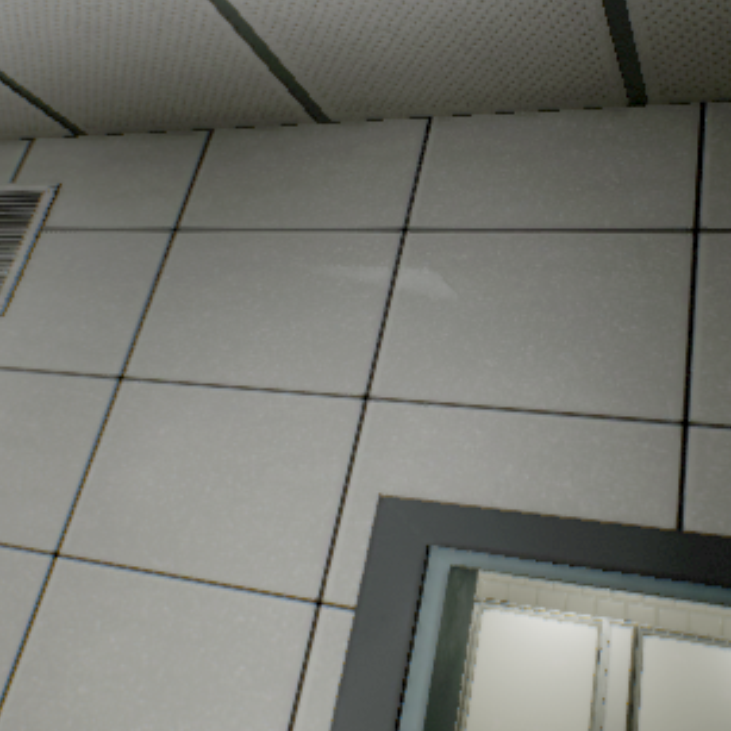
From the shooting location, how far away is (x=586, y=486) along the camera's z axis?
5.63 feet

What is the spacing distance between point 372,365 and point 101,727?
1.04 m

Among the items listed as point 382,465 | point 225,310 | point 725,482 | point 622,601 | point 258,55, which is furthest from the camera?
point 622,601

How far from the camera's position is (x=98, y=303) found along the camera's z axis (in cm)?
261

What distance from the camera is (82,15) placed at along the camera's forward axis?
2.17 meters

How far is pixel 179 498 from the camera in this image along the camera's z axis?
2.22 metres

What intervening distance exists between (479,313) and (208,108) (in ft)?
3.87

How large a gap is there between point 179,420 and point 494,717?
3847 mm

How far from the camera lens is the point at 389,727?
5.76 ft

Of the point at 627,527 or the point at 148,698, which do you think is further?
the point at 148,698

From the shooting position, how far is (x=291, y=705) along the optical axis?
190 cm

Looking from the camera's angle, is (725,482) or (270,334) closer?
(725,482)

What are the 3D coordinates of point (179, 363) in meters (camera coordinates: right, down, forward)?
(-0.51, -0.03, 2.38)

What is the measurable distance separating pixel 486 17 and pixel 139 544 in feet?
5.32

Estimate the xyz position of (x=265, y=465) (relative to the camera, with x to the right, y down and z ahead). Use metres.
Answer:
(-0.24, 0.24, 2.13)

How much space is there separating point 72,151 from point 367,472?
1765 millimetres

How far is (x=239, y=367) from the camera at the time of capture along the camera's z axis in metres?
2.27

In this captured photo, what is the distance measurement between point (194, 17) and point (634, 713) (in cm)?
475

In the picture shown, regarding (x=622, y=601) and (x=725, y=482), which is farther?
(x=622, y=601)

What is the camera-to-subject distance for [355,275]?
7.19 feet

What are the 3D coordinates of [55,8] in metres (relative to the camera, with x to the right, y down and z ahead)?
(-0.83, -0.99, 2.17)

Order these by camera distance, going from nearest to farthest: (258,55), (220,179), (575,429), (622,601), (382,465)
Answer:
(575,429)
(382,465)
(258,55)
(220,179)
(622,601)

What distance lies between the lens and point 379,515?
1.91 m
